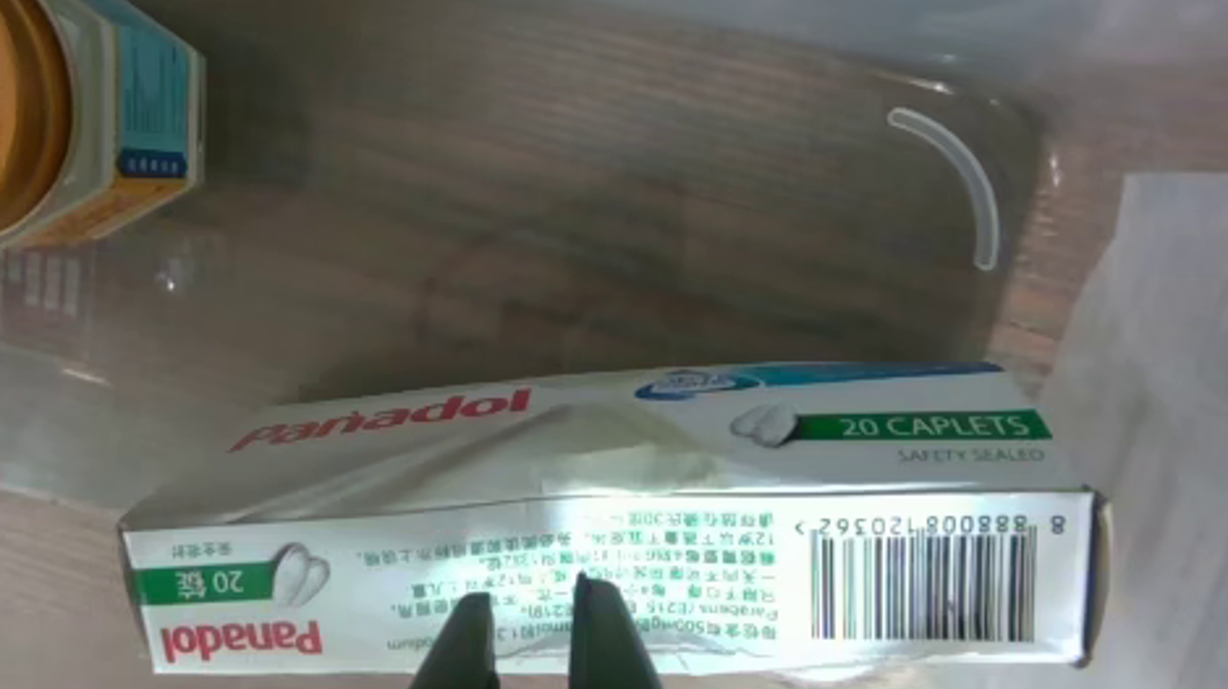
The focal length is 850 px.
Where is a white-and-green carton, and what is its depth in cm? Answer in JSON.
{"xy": [831, 514], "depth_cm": 10.3}
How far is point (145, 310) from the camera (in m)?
0.167
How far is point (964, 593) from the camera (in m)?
0.103
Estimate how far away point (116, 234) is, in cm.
16.5
